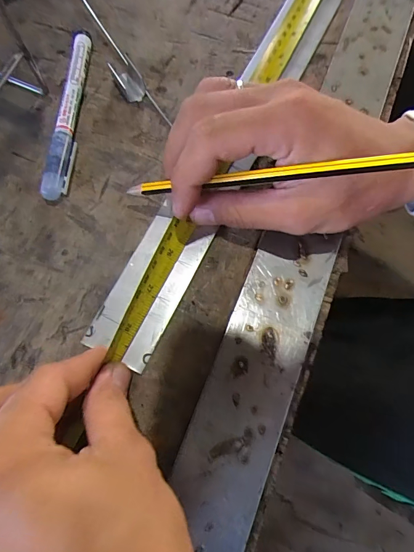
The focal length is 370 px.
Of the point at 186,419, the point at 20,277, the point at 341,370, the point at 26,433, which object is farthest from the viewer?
the point at 341,370

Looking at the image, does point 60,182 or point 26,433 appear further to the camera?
point 60,182

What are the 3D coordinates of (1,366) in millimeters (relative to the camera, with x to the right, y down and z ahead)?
(-116, 51, 208)

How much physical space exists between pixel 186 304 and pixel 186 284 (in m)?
0.01

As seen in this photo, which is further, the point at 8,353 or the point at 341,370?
the point at 341,370

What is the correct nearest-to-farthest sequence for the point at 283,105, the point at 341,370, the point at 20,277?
the point at 283,105 < the point at 20,277 < the point at 341,370

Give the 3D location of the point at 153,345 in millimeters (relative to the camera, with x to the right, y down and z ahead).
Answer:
(-31, 40, 211)

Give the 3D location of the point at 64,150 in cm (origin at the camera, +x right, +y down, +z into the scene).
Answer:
(-9.3, -8.2, 24.2)

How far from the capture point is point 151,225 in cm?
23.2

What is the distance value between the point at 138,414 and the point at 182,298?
6.9cm

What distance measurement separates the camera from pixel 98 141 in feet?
0.83

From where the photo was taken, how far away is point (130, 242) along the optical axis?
0.758ft

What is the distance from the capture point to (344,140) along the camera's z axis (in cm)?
17.8

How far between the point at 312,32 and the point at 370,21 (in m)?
0.05

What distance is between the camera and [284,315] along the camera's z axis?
0.22m

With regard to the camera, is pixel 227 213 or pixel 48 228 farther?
pixel 48 228

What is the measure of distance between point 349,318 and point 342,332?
0.075 feet

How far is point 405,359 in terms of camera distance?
12.11 inches

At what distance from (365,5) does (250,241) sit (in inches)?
8.92

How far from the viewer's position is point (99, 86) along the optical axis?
27.1cm

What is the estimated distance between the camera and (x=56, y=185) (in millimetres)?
236

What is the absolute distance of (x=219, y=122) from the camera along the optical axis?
0.558 feet

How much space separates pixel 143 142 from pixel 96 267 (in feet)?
0.31
